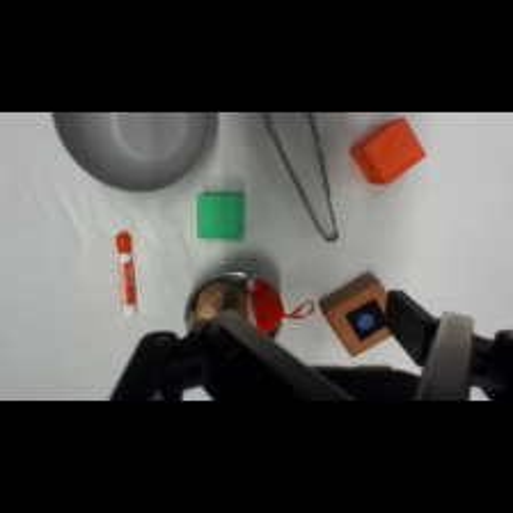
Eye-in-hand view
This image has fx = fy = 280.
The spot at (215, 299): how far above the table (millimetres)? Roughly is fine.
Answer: 63 mm
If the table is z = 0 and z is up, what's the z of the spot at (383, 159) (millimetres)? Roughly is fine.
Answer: 51 mm
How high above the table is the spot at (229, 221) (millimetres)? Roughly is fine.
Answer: 49 mm
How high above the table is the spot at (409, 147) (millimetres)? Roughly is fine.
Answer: 50 mm
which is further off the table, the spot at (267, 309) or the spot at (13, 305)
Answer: the spot at (267, 309)
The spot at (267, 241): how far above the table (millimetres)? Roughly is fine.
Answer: 0 mm
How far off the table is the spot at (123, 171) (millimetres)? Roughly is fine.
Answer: 24 mm
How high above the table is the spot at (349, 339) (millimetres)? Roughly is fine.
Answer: 41 mm
